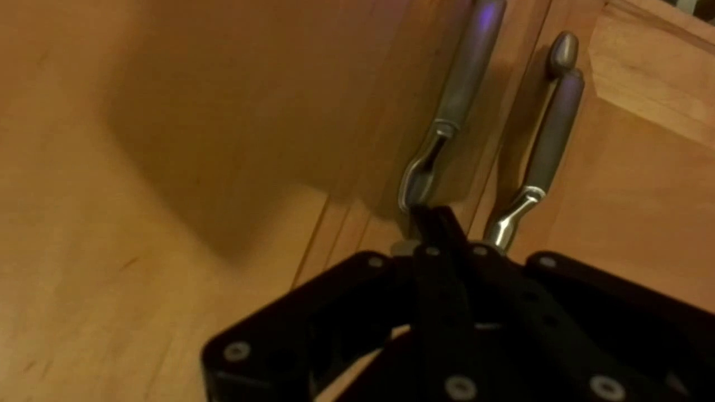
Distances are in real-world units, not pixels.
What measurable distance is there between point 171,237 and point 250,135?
6.4 centimetres

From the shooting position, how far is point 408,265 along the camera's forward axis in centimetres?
12.7

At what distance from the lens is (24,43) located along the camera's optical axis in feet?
0.648

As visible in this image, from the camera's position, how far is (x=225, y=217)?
0.205 meters

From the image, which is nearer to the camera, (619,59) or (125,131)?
(125,131)

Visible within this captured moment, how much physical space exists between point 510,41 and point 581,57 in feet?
0.137

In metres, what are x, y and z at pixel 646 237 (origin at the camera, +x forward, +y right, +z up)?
(0.234, 0.163, -0.020)

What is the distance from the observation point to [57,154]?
198 millimetres

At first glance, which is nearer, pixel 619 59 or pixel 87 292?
pixel 87 292

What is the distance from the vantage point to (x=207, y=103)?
205mm

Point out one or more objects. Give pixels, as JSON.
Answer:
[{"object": "window-side handle", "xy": [466, 72]}]

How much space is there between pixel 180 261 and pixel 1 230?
84 mm

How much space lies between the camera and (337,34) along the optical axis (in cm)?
21.2

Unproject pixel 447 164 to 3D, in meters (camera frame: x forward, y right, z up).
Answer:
(0.212, 0.045, 0.019)

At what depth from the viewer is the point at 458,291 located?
10.0 centimetres

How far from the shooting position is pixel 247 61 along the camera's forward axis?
207 millimetres

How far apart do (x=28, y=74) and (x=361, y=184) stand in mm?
169
